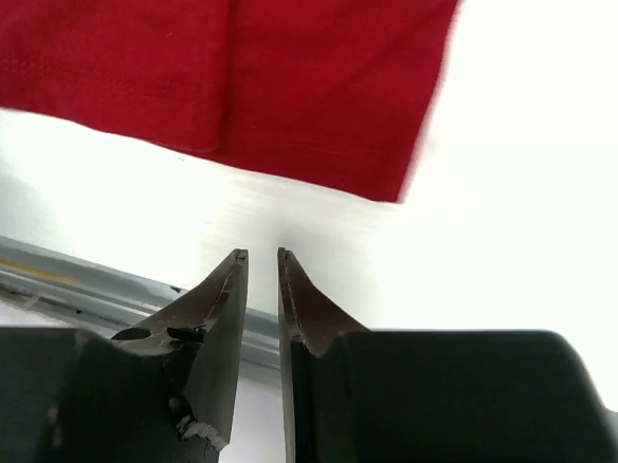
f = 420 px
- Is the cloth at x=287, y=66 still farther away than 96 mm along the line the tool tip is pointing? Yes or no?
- no
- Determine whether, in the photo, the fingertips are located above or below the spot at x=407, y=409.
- above
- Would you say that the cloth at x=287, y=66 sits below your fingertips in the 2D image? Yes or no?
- no
